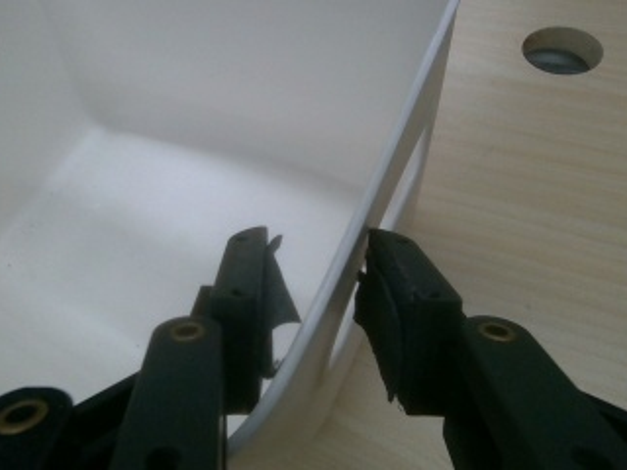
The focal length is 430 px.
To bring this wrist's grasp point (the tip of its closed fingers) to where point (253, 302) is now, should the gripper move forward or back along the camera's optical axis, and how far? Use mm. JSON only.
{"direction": "back", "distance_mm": 40}

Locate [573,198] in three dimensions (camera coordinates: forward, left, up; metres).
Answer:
(0.250, -0.145, 0.020)

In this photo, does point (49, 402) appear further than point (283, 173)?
No

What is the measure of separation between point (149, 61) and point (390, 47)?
0.15m

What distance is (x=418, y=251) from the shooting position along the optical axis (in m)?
0.09

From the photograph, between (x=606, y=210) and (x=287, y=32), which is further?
(x=606, y=210)

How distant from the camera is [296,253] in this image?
0.791ft

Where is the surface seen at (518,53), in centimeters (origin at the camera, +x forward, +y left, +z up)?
(30.6, -14.1, 12.6)

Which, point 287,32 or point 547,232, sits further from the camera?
point 547,232

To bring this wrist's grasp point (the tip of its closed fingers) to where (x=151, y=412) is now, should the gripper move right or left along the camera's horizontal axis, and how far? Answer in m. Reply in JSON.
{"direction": "left", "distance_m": 0.020}

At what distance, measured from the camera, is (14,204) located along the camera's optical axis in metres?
0.26

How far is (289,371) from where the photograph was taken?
75 mm

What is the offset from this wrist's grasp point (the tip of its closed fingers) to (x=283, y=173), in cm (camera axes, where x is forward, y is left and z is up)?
(15.5, 1.9, 4.5)

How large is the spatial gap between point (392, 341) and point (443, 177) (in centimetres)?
20.2

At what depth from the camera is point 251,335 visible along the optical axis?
0.07 m

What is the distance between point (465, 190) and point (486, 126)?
52 millimetres

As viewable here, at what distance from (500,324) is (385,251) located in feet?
0.09

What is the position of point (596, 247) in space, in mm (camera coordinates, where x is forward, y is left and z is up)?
(235, -148, -7)

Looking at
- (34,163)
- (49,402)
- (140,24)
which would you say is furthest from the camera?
(34,163)

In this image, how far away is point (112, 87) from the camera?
271 mm

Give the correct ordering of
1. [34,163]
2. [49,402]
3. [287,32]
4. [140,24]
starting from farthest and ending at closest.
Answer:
1. [34,163]
2. [140,24]
3. [287,32]
4. [49,402]

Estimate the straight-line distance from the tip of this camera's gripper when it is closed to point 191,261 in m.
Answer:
0.15

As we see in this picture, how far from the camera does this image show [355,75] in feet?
0.71

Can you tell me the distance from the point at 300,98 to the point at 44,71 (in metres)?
0.17

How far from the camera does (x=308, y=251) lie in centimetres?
24.1

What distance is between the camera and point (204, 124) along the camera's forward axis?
0.885ft

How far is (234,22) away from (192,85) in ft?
0.17
